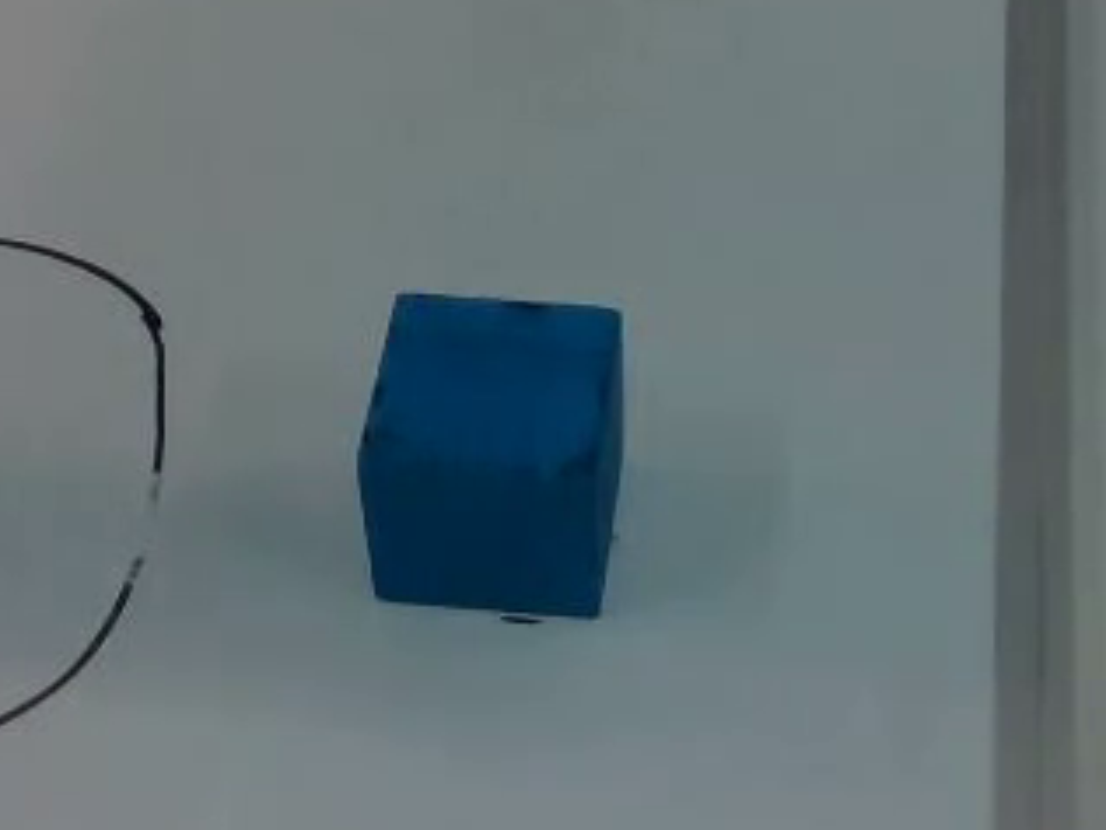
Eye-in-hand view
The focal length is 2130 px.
To reach the whiteboard at (x=229, y=103), the blue cube at (x=495, y=429) would have to move horizontally in the image, toward the left.
The vertical direction in the picture that takes the whiteboard at (x=229, y=103) to the blue cube at (x=495, y=429) is down.
